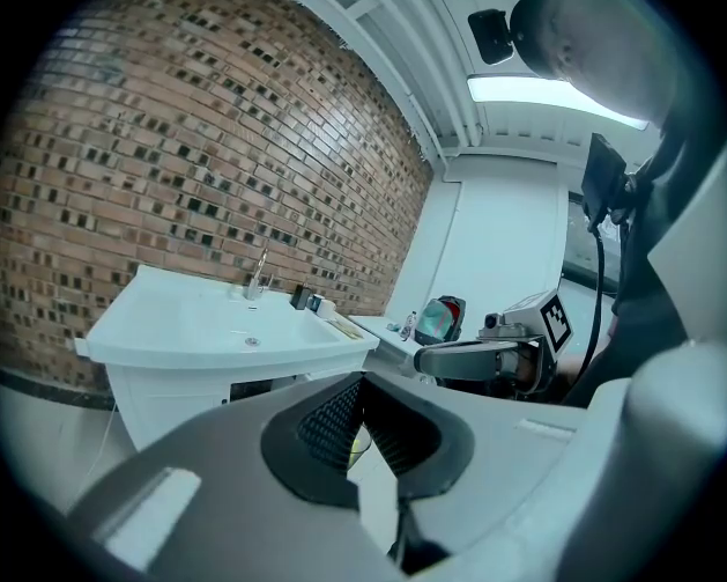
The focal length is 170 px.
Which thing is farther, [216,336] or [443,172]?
[443,172]

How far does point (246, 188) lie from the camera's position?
24.06 inches

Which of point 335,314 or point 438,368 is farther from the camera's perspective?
point 335,314

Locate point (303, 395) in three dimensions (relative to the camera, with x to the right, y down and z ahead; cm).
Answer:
(-3.1, 5.3, 7.9)

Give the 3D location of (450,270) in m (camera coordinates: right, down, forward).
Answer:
(0.811, -0.195, 1.530)

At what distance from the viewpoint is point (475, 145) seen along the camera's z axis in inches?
52.07

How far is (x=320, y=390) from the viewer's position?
8.5 centimetres

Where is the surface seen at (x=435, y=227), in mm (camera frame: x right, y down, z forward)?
(739, -658, 1670)

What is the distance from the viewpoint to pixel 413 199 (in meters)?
1.578

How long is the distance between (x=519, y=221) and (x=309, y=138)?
1.791 m

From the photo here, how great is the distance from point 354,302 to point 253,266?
83.9 centimetres

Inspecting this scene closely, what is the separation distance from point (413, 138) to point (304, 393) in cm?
196.7

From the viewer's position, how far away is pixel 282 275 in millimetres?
895

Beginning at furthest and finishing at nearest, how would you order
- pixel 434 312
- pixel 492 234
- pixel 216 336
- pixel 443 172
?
pixel 443 172, pixel 492 234, pixel 434 312, pixel 216 336

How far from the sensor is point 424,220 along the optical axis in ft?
5.721

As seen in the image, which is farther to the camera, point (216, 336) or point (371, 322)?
point (371, 322)

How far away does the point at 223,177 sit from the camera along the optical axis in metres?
0.525

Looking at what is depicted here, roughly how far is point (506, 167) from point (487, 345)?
88.39 inches

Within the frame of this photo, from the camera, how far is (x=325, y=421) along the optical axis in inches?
2.90

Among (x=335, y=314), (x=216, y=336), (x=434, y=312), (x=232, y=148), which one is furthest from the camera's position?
(x=434, y=312)

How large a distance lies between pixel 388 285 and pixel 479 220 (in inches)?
43.39

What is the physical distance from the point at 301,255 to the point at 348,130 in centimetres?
82.4

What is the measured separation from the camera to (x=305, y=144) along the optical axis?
2.325ft
